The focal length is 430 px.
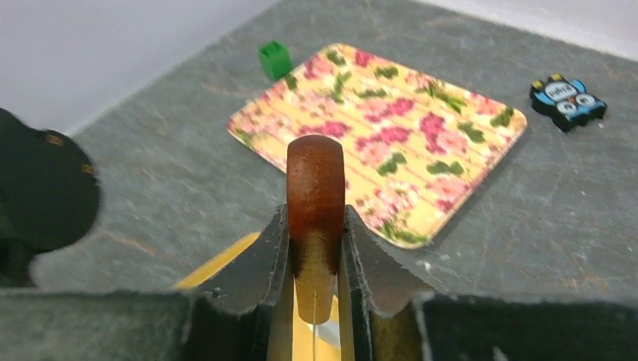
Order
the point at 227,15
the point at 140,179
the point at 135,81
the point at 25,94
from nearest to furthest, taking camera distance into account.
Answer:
the point at 140,179, the point at 25,94, the point at 135,81, the point at 227,15

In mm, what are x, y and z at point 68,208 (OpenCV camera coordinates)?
(-114, 13, 194)

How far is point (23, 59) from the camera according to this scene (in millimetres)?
602

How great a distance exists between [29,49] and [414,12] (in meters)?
0.57

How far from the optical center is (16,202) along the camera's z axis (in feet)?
0.57

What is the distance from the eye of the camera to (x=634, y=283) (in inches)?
13.19

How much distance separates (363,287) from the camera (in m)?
0.08

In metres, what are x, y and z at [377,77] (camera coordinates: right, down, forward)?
(0.077, -0.136, 0.556)

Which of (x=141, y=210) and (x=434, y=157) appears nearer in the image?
(x=434, y=157)

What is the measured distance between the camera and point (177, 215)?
18.69 inches

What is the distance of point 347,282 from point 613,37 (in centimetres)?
59.7

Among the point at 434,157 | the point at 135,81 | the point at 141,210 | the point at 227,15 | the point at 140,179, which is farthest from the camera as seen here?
the point at 227,15

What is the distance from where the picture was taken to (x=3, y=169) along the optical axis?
173mm

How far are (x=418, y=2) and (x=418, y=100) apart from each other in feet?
0.80

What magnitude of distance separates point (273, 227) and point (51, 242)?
122 mm

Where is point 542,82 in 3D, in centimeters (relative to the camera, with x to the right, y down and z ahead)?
(25.2, -11.1, 47.2)

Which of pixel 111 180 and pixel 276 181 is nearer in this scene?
pixel 276 181

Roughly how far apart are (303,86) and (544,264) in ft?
1.19

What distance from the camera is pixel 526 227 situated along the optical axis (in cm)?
38.4

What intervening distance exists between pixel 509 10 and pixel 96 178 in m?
0.59

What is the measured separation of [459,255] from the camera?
0.38 metres

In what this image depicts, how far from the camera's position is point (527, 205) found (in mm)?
397

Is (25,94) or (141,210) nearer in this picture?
(141,210)
